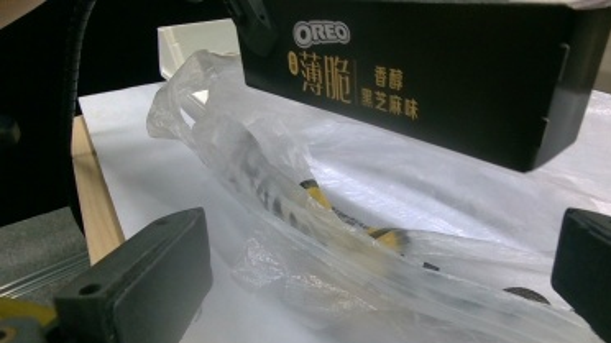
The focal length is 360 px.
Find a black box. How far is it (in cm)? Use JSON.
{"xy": [465, 74], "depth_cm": 13.4}
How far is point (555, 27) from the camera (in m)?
0.11
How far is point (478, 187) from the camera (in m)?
0.26
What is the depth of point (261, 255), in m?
0.21
